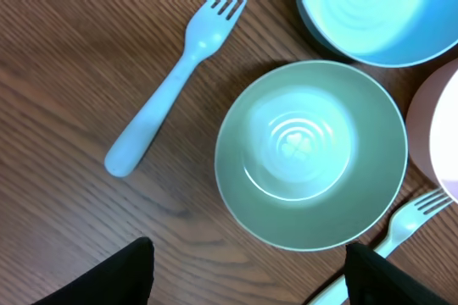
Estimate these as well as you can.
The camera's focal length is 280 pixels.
If you swept your gaze across the photo from one side edge to the other, which edge, right or left, should you start from to reach the green bowl near <312, 154> as late as possible?
(A) left
(B) right
A
For someone facing the camera, would it be right to tell them the teal fork near <403, 229> is on their left compared to the pale blue fork near <170, 93>?
(A) no
(B) yes
B
Dragging a cursor across the photo from the left edge to the right edge, which would it pass first, the teal fork near <403, 229> or the pale blue fork near <170, 93>?
(A) the pale blue fork
(B) the teal fork
A
Which has less clearance from the photo's top edge, the teal fork near <403, 229> or the pale blue fork near <170, 93>?
(A) the teal fork
(B) the pale blue fork
B
Turn the image a quarter turn counterclockwise. Which of the teal fork near <403, 229> or the pale blue fork near <170, 93> would then be further right?
(A) the pale blue fork
(B) the teal fork
B
